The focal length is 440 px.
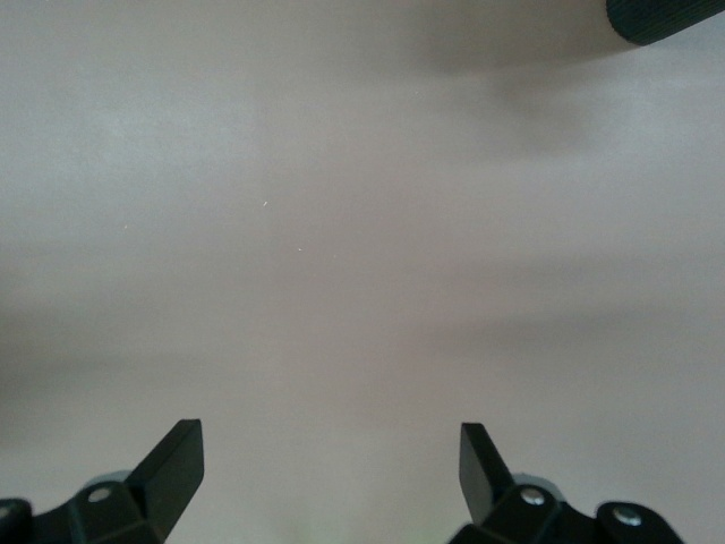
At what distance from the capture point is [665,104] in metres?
0.51

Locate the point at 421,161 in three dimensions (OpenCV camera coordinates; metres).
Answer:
(0.067, -0.133, 0.521)

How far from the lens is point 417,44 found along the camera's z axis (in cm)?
49.3

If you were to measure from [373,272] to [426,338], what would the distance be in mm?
111

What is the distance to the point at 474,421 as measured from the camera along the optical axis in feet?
1.95

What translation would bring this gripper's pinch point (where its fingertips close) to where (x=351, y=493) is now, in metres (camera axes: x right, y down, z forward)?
(-0.009, 0.251, 0.453)

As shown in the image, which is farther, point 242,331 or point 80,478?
point 80,478

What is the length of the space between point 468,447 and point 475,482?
0.01 m

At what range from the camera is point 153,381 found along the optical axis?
1.900 feet

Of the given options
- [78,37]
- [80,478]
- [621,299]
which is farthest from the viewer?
[80,478]

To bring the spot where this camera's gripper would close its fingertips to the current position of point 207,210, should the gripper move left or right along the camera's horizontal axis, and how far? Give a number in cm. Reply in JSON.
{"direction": "left", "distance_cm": 18.1}

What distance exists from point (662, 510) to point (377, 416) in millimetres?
436

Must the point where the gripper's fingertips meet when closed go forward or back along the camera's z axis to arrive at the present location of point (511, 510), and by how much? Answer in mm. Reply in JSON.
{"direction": "back", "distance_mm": 63}

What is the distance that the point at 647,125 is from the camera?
20.21 inches

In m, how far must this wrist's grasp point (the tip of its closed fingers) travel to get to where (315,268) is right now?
0.39

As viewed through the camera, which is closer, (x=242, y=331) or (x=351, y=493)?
(x=242, y=331)

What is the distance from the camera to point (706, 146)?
1.703ft

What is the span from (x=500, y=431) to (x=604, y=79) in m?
0.46

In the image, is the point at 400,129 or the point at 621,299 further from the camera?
the point at 621,299

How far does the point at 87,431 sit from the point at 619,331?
725 millimetres

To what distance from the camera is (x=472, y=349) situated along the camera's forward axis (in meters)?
0.57

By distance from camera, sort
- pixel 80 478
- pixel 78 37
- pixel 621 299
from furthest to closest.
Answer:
pixel 80 478, pixel 621 299, pixel 78 37

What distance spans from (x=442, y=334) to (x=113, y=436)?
0.47 metres

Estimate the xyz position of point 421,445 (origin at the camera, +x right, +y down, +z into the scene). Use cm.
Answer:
(7.8, 23.7, 60.2)

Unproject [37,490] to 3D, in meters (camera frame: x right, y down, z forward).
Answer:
(-0.461, 0.305, 0.612)

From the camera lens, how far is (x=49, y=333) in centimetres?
56.4

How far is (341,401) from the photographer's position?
0.59 metres
